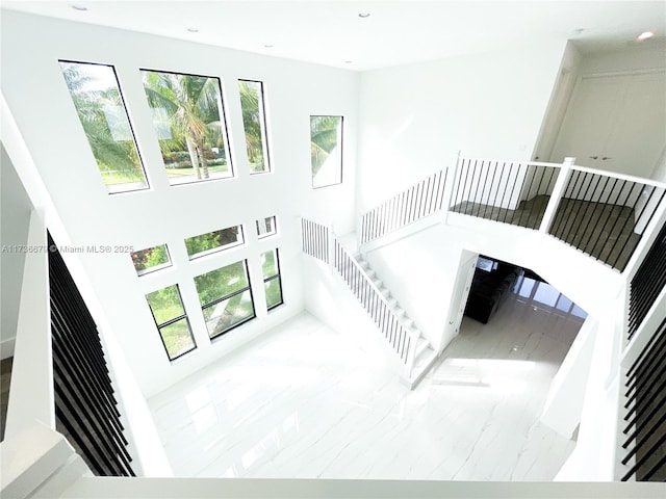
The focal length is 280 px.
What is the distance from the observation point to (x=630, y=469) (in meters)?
1.37

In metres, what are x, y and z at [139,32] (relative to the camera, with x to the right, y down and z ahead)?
(-2.43, -2.73, 3.47)

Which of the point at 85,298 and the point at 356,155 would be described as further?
the point at 356,155

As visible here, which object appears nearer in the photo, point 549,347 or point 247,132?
point 247,132

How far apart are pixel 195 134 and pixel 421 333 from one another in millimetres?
5610

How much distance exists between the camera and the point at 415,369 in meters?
5.25

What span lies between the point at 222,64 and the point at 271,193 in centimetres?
218

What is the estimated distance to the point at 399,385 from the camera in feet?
16.8

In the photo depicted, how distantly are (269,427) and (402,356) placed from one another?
8.43 feet

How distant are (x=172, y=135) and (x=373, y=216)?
3.89 m

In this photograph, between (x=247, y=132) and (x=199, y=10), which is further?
(x=247, y=132)

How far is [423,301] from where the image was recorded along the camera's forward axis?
18.1 feet

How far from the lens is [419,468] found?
3916mm

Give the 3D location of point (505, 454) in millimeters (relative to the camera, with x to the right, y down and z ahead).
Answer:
(2515, 3001, 4016)

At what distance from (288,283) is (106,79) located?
4.58m

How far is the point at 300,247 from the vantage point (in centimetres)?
637

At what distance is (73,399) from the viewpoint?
1170mm

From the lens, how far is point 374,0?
103 inches

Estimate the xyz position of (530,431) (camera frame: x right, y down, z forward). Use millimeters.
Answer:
(3064, 2838, 4273)

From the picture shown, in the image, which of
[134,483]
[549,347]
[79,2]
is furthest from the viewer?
[549,347]

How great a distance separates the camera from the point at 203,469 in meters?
3.95

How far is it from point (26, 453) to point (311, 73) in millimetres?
6209

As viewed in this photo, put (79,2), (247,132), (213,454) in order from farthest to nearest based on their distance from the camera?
(247,132)
(213,454)
(79,2)
